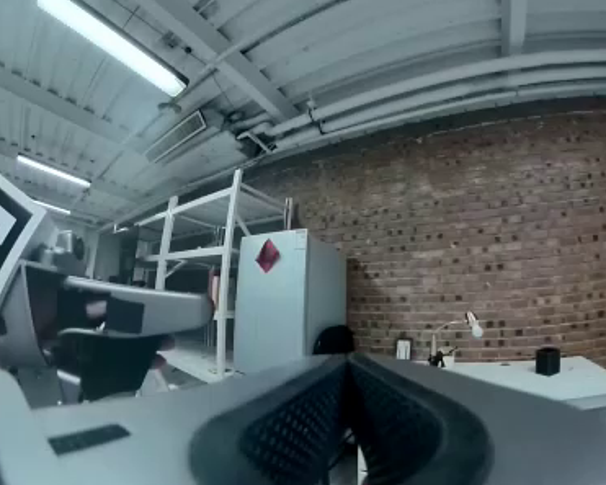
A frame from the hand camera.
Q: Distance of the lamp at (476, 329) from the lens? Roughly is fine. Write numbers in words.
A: Ninety-four centimetres
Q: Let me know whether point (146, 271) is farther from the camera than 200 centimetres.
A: Yep
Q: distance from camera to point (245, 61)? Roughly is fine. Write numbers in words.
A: One hundred seventy-one centimetres
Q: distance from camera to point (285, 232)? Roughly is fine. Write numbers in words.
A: One hundred thirty-nine centimetres
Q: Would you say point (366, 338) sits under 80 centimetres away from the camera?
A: Nope
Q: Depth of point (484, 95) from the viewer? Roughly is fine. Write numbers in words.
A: One hundred twenty-seven centimetres
